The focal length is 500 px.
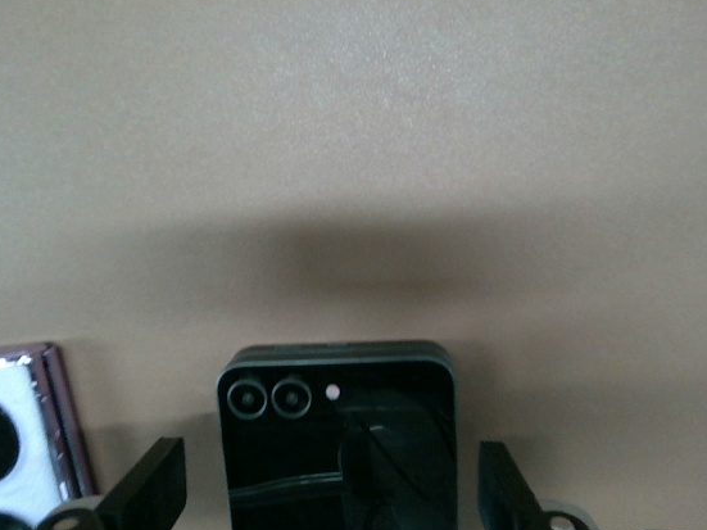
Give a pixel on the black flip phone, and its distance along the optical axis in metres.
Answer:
(338, 451), 0.149 metres

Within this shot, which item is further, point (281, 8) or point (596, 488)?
point (596, 488)

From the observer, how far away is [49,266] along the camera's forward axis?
15.9cm

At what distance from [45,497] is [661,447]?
7.80 inches

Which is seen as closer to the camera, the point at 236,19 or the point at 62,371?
the point at 236,19

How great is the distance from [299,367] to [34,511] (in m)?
0.098

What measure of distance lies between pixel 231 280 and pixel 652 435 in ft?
0.476

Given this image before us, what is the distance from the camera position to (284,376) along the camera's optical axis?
0.147 meters

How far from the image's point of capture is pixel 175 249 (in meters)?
0.156

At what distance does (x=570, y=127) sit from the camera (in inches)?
5.62

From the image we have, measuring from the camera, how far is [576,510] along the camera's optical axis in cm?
16.3

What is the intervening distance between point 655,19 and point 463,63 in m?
0.054

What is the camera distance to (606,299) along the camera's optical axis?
0.152m

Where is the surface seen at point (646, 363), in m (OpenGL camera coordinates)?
(0.093, -0.031, -0.155)

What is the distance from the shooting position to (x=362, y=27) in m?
0.141

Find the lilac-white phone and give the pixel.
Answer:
[3, 445]

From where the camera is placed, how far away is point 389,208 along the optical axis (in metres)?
0.150

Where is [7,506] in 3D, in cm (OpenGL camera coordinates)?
(-10.9, -7.6, -15.8)
